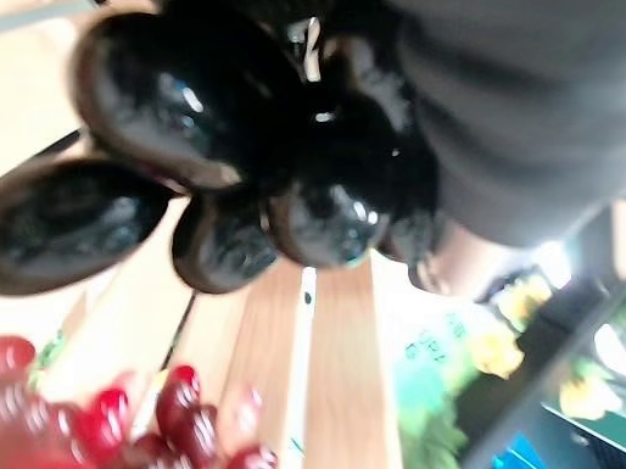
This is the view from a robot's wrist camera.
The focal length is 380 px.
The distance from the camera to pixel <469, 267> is 0.080 m.
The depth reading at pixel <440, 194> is 0.075 m.
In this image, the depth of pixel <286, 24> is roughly 0.078 m.
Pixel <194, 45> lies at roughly 0.066 m from the camera.
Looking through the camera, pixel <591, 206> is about 0.060 m away.
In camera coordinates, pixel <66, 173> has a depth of 0.076 m.
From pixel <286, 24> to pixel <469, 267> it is 0.063 m.
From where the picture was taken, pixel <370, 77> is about 0.069 m away.
